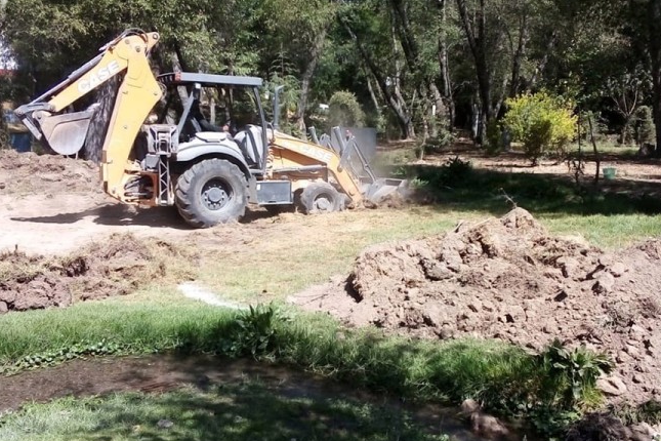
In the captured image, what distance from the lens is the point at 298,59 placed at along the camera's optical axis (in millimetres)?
28426

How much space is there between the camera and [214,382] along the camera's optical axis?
6.44m

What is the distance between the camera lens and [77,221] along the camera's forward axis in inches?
550

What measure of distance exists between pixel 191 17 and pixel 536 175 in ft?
30.3

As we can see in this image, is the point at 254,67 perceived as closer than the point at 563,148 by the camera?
No

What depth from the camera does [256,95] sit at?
526 inches

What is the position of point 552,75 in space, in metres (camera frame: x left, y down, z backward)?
(-8.05, -5.25, -28.54)

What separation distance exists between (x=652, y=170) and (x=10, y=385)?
1665cm

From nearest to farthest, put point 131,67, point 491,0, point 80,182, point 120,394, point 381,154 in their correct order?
point 120,394
point 131,67
point 80,182
point 381,154
point 491,0

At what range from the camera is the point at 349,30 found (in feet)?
101

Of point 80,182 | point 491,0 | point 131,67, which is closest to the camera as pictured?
point 131,67

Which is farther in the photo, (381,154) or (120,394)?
(381,154)

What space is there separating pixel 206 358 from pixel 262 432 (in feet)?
6.75

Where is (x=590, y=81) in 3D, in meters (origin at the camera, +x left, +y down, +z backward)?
(-8.11, -4.33, -24.53)

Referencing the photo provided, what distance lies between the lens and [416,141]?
85.9 feet

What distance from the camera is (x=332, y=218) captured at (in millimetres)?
13578

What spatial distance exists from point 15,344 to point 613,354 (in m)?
5.12

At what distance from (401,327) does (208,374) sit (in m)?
1.97

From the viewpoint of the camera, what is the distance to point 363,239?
11.8m

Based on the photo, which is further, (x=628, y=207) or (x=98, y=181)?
(x=98, y=181)

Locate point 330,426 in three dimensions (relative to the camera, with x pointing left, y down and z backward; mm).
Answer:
(-1, 1413, -5482)

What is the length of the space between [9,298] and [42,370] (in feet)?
6.77

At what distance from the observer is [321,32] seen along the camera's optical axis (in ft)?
83.6
